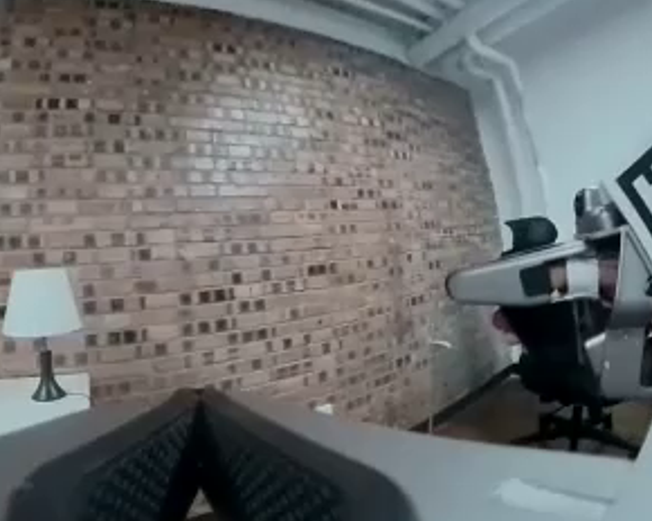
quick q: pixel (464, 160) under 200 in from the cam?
Yes
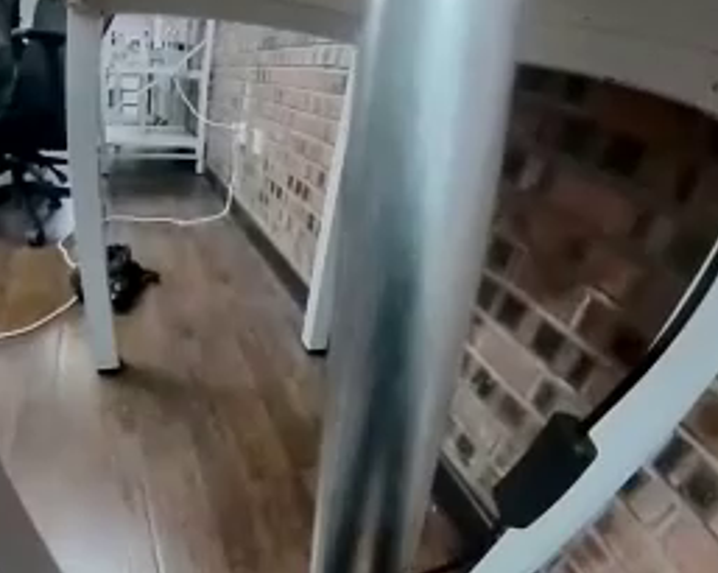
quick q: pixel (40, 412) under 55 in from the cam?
Yes
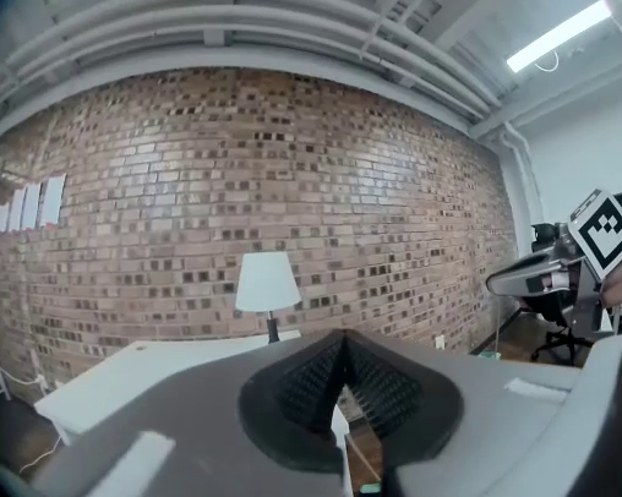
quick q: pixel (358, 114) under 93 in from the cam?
Yes
